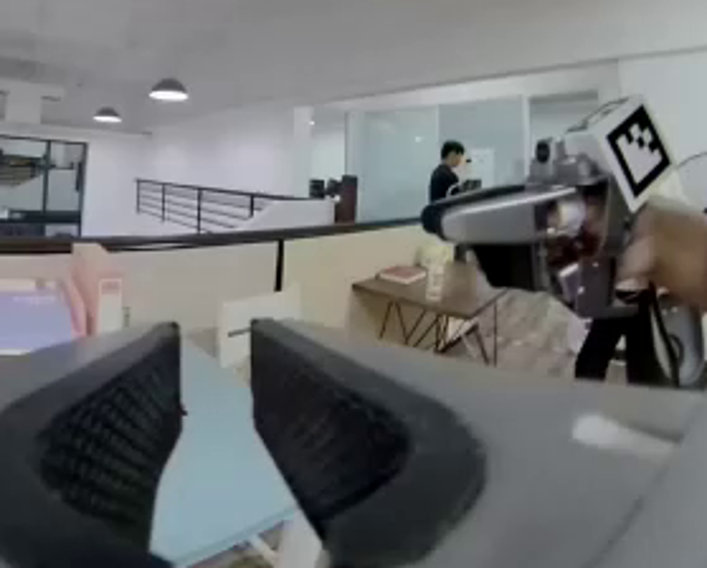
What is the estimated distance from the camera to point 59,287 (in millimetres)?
640

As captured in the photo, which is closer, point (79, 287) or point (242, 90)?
point (79, 287)

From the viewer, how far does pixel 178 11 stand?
3.494m

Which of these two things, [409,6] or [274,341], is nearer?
[274,341]

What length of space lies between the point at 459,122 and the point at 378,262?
3737 mm

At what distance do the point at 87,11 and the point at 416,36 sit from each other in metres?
4.036

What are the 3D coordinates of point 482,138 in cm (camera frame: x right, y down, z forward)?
(178.0, -176.7, 498.6)

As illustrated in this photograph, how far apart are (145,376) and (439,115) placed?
5738mm

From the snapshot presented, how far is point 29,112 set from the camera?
14.246ft

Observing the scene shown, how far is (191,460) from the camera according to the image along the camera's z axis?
0.663 meters

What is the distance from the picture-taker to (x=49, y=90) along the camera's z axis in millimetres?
4433

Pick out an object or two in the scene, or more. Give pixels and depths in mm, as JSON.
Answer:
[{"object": "organizer", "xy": [11, 315], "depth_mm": 476}]

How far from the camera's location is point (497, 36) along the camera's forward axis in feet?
9.953

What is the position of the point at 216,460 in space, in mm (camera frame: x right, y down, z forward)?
(-218, 329, 680)

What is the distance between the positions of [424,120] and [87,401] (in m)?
5.791

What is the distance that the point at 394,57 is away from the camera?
351.5 cm

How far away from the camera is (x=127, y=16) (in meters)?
3.344

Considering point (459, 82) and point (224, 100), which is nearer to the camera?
point (459, 82)
